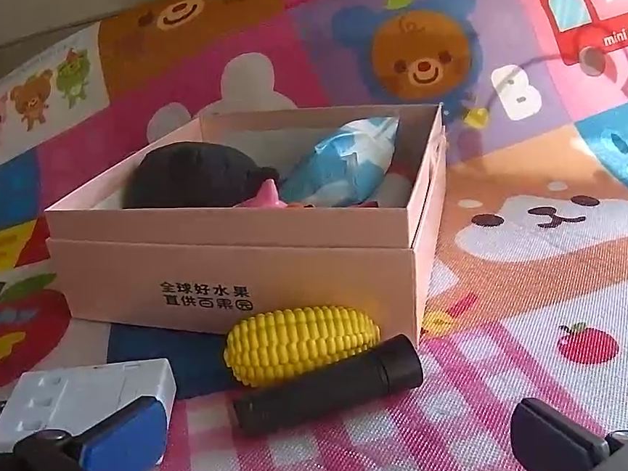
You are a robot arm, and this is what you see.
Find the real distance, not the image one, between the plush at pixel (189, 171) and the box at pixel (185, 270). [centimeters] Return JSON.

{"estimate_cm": 8.1}

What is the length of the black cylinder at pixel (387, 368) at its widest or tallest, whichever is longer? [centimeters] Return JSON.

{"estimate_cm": 7.4}

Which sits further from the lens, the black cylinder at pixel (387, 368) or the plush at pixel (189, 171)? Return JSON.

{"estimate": "plush"}

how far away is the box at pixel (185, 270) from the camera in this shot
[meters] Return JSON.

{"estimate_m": 0.251}

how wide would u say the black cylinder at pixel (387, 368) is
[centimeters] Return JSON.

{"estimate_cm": 1.8}

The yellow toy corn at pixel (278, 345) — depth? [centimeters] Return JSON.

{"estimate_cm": 21.9}

